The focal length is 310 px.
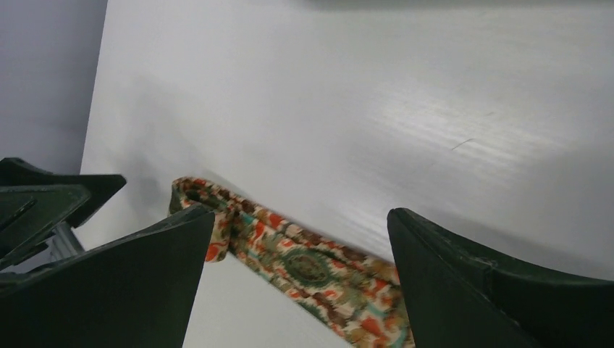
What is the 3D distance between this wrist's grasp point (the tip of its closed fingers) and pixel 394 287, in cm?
9.3

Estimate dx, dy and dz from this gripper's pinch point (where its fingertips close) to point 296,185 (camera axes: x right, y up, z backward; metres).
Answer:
(-0.004, 0.008, -0.101)

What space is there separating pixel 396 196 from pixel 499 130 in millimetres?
68

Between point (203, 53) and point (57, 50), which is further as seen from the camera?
point (57, 50)

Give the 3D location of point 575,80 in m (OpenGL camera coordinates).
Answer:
(0.129, 0.044, -0.147)

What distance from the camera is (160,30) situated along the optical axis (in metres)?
0.379

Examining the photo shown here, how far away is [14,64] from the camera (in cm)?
47.3

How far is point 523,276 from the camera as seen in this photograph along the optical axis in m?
0.063

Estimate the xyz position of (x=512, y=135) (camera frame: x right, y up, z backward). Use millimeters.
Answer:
(109, 20, -162)

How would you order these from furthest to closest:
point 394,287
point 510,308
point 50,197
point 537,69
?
point 50,197 > point 394,287 > point 537,69 > point 510,308

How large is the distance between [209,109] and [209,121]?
0.041 feet

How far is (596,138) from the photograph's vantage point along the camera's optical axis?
14.3cm

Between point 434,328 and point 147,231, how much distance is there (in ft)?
0.316

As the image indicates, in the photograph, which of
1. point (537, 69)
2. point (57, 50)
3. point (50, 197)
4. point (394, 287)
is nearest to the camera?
point (537, 69)

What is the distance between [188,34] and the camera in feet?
1.122

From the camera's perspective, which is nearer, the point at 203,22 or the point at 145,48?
the point at 203,22

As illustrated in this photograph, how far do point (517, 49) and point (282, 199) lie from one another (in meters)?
0.184

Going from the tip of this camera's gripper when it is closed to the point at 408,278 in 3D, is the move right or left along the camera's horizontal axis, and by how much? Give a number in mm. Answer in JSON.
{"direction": "right", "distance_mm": 42}

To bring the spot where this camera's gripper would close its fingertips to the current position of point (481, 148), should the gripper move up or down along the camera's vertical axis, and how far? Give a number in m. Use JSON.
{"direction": "up", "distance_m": 0.031}

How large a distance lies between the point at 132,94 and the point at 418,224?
0.434m

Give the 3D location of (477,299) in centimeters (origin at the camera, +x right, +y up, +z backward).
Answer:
(4.1, -3.0, -7.3)

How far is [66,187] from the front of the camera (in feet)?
0.852

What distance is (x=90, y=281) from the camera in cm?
6.3

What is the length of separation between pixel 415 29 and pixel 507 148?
0.090 m

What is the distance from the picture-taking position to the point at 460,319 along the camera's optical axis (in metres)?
0.080

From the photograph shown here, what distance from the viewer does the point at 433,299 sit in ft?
0.317

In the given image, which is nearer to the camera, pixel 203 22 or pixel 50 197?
pixel 50 197
